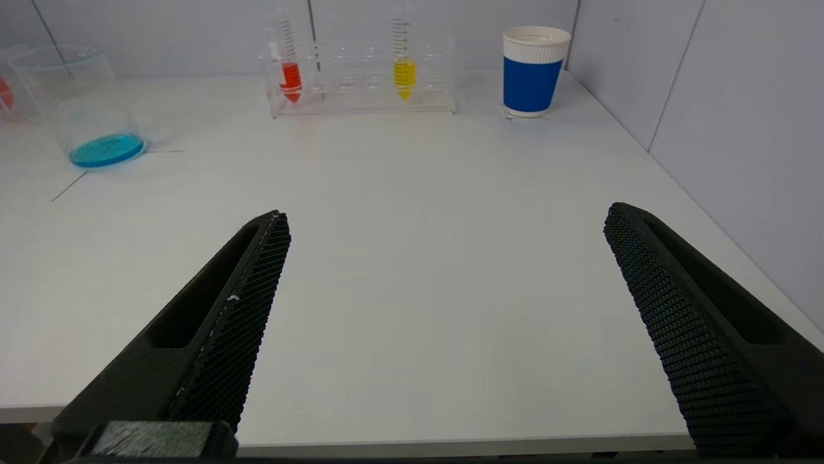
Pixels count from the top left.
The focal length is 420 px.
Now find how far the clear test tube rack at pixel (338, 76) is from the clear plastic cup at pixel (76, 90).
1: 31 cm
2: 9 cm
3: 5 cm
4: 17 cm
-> 1
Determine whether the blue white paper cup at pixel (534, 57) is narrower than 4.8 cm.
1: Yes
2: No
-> 2
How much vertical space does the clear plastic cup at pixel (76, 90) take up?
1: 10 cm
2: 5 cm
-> 1
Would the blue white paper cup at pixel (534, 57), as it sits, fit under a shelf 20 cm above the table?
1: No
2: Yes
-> 2
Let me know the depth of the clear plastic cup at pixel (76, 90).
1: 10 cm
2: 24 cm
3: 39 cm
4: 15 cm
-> 3
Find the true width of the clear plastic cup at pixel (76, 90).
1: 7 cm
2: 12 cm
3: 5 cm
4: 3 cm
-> 1
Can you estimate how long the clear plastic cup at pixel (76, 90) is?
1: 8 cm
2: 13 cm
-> 2
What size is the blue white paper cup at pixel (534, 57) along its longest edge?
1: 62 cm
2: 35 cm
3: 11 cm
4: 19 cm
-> 3
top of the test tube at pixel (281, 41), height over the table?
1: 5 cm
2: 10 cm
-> 2
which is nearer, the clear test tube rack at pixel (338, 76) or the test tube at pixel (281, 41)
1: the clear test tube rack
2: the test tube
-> 2
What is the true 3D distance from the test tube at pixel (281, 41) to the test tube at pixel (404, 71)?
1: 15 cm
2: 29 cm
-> 1
